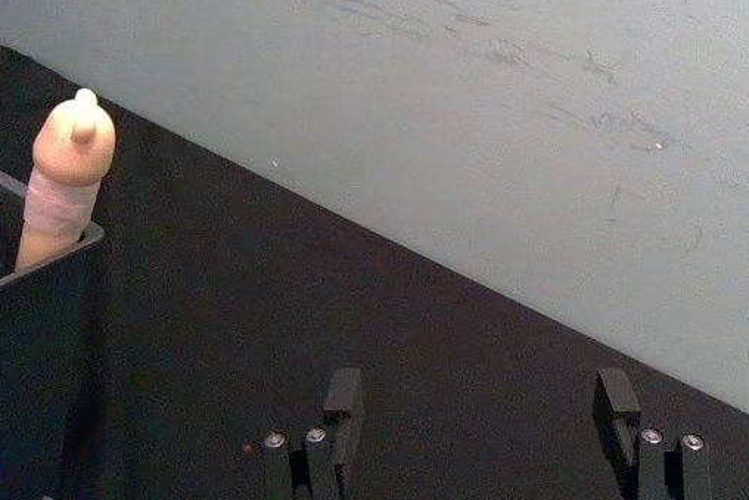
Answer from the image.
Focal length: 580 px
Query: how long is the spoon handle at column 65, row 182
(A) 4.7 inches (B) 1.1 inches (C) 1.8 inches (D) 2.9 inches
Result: (C)
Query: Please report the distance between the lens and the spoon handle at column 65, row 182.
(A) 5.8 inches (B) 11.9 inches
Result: (A)
